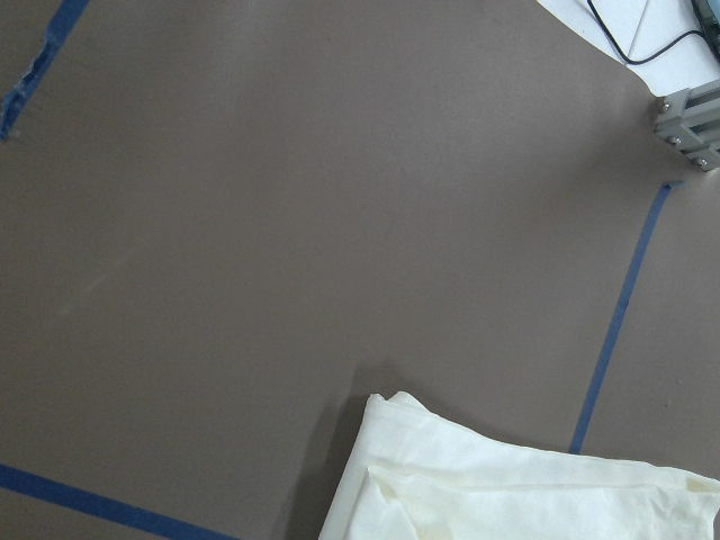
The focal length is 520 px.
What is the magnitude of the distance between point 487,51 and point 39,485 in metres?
0.364

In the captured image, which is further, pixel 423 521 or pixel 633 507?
pixel 633 507

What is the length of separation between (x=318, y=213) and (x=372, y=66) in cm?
9.9

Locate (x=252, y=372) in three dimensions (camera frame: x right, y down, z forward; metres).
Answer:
(-0.060, 0.055, 0.289)

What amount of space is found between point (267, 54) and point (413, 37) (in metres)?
0.097

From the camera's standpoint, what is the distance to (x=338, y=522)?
0.301 m

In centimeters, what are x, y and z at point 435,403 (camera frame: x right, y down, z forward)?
(4.8, 8.2, 33.1)

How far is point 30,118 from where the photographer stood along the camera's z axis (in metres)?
0.255

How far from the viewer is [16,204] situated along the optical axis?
0.252 metres

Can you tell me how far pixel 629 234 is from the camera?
39.5cm

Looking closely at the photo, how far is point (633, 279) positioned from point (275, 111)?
0.949 feet

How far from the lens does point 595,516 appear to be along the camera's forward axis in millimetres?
371

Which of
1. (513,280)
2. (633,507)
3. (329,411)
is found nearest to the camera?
(329,411)

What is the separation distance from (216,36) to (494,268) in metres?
0.220

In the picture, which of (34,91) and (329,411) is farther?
(329,411)

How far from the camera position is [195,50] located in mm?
285

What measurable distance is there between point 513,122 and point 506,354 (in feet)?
0.522

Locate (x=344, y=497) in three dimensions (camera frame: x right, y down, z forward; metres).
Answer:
(-0.009, 0.130, 0.303)

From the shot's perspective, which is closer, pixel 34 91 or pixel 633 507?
pixel 34 91

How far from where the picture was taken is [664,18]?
561 mm

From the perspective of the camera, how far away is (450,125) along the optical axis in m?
0.341

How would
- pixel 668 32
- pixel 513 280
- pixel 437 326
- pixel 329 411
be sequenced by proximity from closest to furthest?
pixel 329 411 → pixel 437 326 → pixel 513 280 → pixel 668 32

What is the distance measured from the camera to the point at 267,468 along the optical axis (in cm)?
29.0
